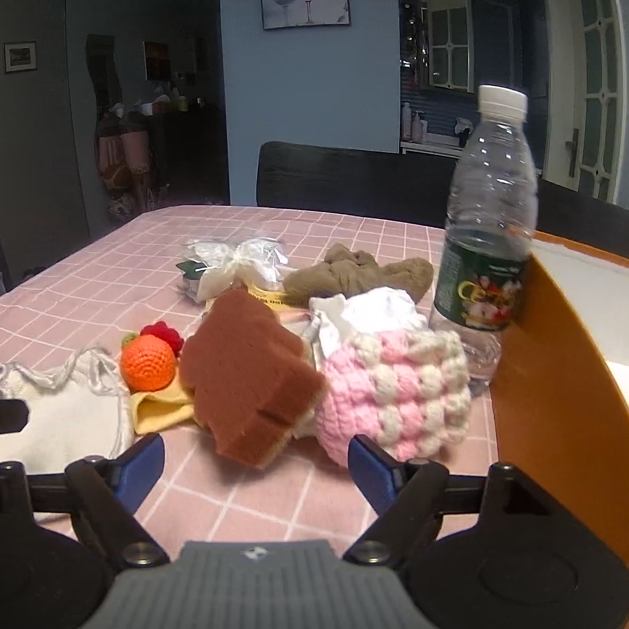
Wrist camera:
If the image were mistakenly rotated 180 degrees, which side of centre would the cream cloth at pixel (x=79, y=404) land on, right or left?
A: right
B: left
A
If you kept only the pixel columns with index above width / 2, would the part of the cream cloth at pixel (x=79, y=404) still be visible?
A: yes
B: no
B
